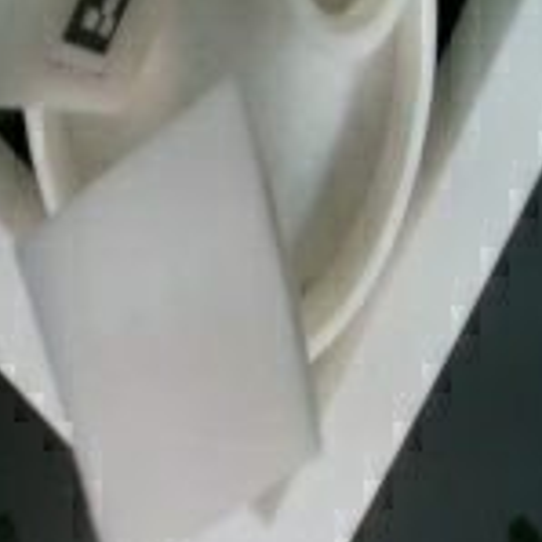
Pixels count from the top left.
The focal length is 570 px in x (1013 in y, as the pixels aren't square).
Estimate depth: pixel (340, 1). 16.3 cm
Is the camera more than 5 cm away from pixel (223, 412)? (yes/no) yes
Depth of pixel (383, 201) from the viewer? 15.8 cm
